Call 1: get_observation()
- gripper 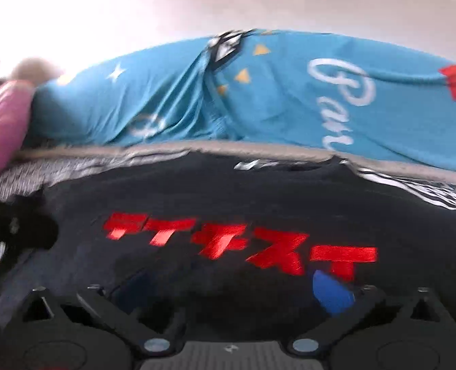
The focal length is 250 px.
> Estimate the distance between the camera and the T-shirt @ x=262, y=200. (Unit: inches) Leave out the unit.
8.3
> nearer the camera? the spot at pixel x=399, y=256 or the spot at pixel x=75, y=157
spot at pixel x=399, y=256
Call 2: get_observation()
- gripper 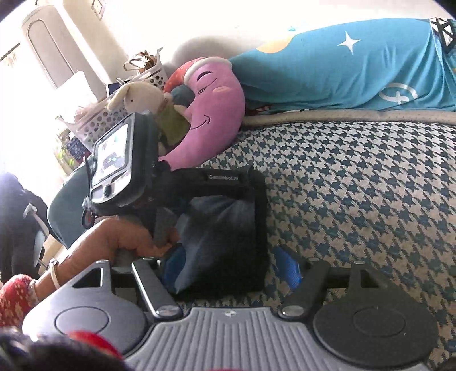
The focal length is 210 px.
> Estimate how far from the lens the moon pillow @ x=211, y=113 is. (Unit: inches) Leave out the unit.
16.1
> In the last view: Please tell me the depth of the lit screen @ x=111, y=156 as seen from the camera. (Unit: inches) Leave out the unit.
7.2
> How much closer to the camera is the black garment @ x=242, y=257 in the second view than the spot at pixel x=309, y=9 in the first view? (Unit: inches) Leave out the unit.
4.4
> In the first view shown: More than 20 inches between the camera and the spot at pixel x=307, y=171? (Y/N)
N.
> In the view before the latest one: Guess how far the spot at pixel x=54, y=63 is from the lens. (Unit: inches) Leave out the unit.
20.7
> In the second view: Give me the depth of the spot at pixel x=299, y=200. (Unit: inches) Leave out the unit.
10.7
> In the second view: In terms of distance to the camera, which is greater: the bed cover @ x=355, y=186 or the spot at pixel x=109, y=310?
bed cover @ x=355, y=186
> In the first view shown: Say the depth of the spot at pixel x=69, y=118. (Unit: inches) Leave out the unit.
17.5
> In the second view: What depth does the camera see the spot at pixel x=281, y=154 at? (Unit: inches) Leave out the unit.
14.1
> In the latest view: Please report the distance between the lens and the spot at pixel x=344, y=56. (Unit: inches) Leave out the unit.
11.4
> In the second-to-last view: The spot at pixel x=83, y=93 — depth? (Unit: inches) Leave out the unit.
16.5
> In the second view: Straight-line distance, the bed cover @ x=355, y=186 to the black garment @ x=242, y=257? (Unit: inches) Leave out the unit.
6.4
